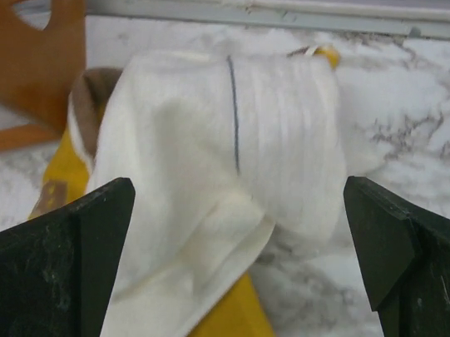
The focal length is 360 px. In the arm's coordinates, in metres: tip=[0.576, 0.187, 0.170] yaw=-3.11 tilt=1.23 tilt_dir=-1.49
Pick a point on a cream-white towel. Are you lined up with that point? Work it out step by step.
Cream-white towel: at (222, 139)
Going straight down, the gripper lands at: (268, 222)
Offset right in the picture ≈ -0.020 m
Offset up in the picture ≈ 0.042 m
Picture right, in the arm's axes = (cos(yaw), sin(yaw)) = (cos(-3.11), sin(-3.11)) = (-1.000, -0.032)
Picture up, in the arm's axes = (-sin(yaw), cos(yaw)) = (0.032, -1.000)
Move = offset right · picture right + offset up · picture up = -0.020 · (-1.000, -0.032) + 0.042 · (0.032, -1.000) = (0.021, -0.041) m
New position = tip + move = (0.576, 0.187) + (0.021, -0.041) = (0.597, 0.146) m
Distance to move = √(0.021² + (-0.041)²) = 0.046 m
Lined up (within 0.02 m)? 0.046 ≥ 0.02, so no
